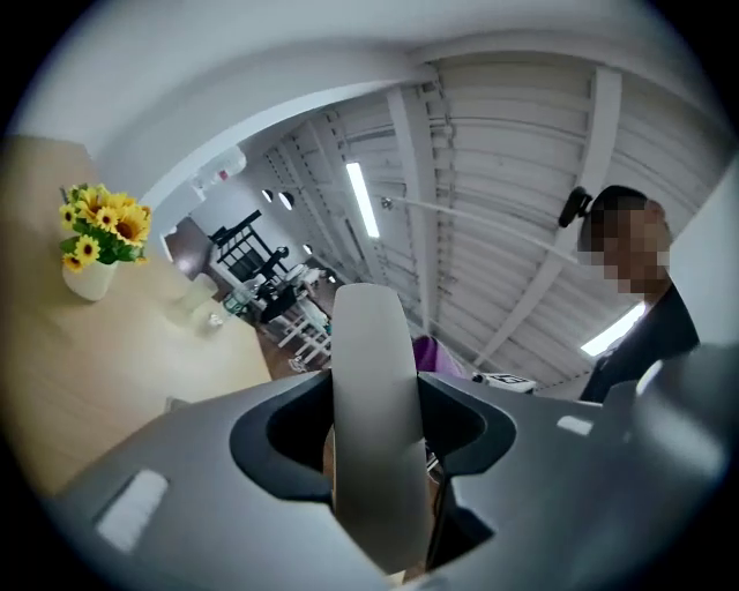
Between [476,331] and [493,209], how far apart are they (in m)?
2.657

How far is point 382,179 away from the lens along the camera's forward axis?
8.275 ft

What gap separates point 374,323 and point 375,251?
4.343m

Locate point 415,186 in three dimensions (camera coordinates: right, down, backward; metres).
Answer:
(0.497, -1.197, -1.806)

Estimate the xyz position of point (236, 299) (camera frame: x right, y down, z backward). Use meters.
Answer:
(-0.459, 0.032, -0.502)

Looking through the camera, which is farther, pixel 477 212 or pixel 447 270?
pixel 447 270

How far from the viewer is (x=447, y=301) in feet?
11.471

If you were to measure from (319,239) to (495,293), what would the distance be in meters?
5.067

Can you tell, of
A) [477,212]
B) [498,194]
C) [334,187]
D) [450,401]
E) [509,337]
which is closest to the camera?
[450,401]

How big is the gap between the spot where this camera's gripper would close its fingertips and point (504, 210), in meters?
2.127

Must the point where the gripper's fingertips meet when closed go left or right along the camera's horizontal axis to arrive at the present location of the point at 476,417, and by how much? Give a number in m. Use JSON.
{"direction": "right", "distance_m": 0.030}

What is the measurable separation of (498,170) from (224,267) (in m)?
4.347

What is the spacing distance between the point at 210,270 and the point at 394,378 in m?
3.570

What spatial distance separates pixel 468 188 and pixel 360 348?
219.9 cm

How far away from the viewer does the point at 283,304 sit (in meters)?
2.783

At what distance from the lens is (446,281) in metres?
3.081

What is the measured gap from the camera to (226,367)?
0.387 m

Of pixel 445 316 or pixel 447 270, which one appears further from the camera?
pixel 445 316

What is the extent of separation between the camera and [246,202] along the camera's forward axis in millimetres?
4019

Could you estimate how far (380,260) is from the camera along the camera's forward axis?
4564 mm

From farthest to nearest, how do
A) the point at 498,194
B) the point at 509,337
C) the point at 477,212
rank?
the point at 509,337
the point at 477,212
the point at 498,194

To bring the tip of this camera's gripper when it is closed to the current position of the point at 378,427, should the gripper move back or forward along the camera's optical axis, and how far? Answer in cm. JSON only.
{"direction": "back", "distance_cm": 4.1}

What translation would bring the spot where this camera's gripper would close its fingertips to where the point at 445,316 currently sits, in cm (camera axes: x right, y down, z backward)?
(176.2, 59.7, -389.1)

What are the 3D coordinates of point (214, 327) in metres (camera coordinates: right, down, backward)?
(-0.523, 0.124, -0.455)

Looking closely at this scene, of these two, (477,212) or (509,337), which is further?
(509,337)

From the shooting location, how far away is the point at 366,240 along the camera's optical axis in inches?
160.81

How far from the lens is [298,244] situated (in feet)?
17.947
